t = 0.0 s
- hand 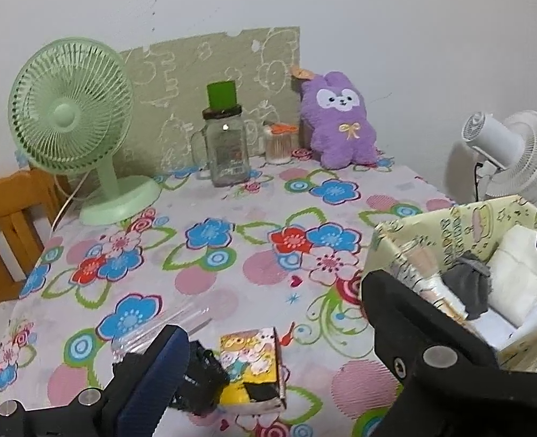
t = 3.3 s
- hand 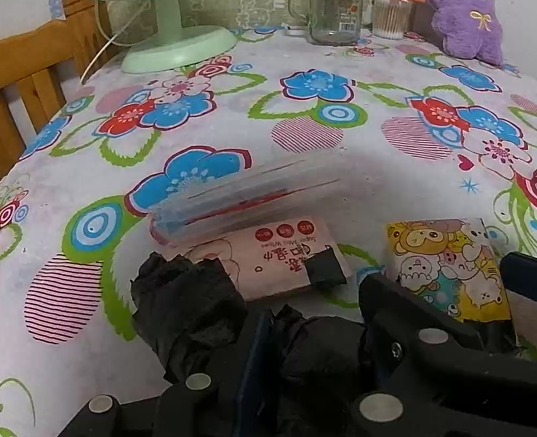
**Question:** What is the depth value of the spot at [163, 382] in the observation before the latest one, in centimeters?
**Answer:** 9.0 centimetres.

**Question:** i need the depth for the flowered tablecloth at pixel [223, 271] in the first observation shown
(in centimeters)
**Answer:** 39.2 centimetres.

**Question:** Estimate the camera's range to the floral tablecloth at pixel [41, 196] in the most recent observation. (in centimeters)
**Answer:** 21.8 centimetres.

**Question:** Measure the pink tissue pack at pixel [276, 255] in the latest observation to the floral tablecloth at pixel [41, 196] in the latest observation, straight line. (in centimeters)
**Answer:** 20.2 centimetres.

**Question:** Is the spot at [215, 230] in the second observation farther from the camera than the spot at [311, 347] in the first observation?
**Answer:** No.

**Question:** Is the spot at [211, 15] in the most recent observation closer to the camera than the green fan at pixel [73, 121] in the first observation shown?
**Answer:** No.

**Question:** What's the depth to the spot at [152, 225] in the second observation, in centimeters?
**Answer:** 18.5 centimetres.

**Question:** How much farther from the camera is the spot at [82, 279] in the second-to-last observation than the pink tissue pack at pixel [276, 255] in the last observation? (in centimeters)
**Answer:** 25.6 centimetres.

